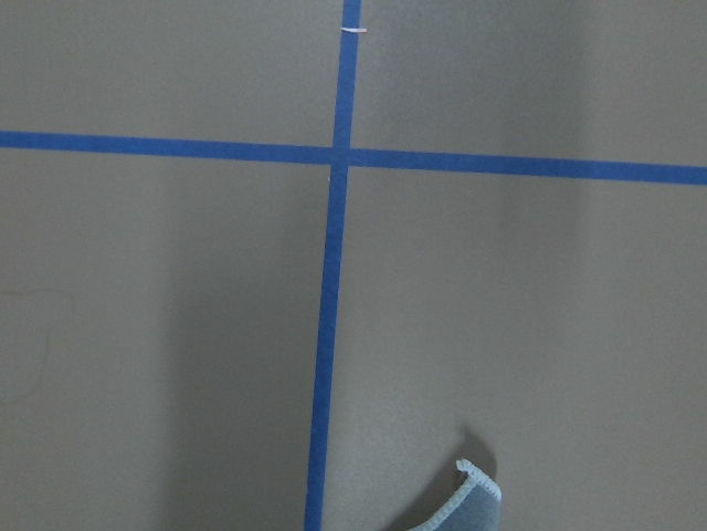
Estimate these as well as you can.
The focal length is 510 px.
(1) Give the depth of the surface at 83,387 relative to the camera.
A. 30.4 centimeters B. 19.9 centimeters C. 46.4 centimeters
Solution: A. 30.4 centimeters
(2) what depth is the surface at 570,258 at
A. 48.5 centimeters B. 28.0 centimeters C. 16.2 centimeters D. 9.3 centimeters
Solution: B. 28.0 centimeters
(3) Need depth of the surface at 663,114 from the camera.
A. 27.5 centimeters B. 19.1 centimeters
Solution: A. 27.5 centimeters
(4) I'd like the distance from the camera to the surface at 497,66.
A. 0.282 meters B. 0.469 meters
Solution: A. 0.282 meters
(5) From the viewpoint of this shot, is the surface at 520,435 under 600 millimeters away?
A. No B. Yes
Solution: B. Yes
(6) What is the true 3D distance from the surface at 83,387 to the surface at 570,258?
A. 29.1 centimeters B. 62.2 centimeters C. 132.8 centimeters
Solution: A. 29.1 centimeters
